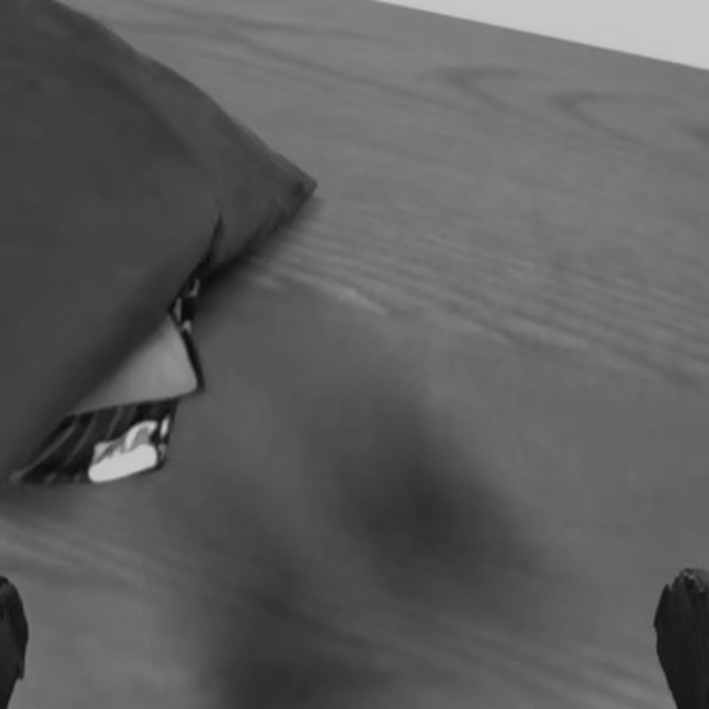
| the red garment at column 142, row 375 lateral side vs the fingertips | left |
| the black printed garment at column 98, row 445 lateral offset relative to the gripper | left: 11.4 cm |
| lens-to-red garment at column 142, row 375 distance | 31.4 cm |
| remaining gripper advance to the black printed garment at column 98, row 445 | 19.7 cm |
